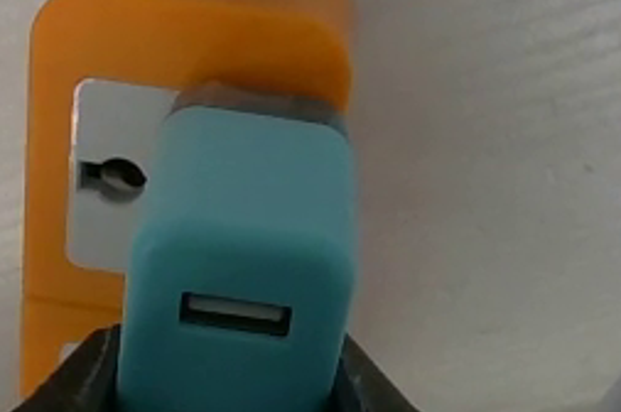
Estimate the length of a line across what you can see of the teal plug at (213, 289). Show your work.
Actual span ≈ 2.7 cm
Edge pixels: (125, 279), (347, 306)
Span in the image = sqrt((347 - 125)^2 + (306 - 279)^2) = 224 px
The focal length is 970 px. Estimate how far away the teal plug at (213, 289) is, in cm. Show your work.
Depth = focal length * actual span / span in the image = 970 * 2.7 / 224 = 11.7 cm
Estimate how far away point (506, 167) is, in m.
0.178
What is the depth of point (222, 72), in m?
0.143
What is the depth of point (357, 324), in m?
0.198
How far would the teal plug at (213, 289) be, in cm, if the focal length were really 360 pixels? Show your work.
Depth = focal length * actual span / span in the image = 360 * 2.7 / 224 = 4.3 cm
